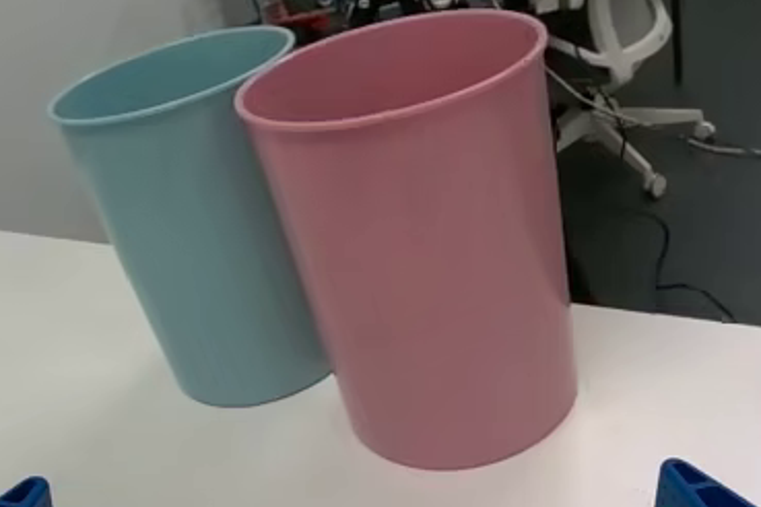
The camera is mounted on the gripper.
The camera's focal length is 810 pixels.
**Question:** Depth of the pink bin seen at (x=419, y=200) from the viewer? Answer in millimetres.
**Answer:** Approx. 375 millimeters.

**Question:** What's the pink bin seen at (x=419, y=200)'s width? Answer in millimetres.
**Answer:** Approx. 139 millimeters.

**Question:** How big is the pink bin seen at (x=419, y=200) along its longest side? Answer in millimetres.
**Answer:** Approx. 263 millimeters.

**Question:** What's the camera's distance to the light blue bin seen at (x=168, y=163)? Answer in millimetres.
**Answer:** Approx. 467 millimeters.

